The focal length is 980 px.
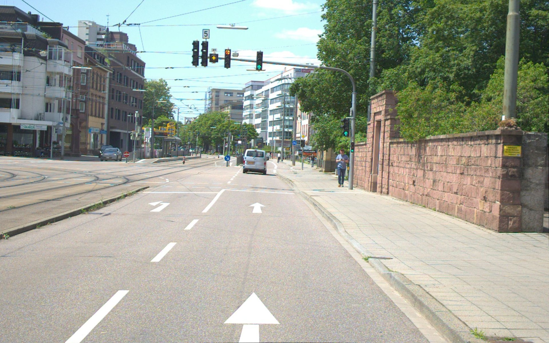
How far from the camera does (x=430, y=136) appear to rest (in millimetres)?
27249

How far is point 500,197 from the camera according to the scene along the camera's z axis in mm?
19218

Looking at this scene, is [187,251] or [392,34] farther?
[392,34]

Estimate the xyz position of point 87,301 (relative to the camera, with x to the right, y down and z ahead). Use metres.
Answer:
(-1.88, 1.35, 9.96)

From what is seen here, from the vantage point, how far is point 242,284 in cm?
1138

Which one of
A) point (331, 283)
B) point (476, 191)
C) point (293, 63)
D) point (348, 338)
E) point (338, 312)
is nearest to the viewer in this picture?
point (348, 338)

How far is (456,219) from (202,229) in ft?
19.1

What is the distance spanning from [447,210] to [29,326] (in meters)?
17.7

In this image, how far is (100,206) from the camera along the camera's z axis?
2599cm

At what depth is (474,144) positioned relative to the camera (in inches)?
869

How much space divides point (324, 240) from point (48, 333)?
31.8 ft

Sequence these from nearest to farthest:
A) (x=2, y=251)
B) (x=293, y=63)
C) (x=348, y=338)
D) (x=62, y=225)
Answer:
(x=348, y=338), (x=2, y=251), (x=62, y=225), (x=293, y=63)

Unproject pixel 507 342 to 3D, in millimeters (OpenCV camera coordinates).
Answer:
(1792, 1322, 7478)

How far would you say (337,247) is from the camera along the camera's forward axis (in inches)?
632

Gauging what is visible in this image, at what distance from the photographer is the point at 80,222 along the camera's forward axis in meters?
21.2

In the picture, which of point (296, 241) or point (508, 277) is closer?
point (508, 277)

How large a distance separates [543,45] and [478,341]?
36560 mm

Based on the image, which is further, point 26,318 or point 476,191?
point 476,191

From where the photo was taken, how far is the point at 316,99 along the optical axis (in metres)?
56.1

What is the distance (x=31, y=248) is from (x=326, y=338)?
8.23 m

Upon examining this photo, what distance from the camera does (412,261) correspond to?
45.7ft

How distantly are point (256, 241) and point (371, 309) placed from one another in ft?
24.9

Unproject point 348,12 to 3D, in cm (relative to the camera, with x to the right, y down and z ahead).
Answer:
(433, -887, 5623)
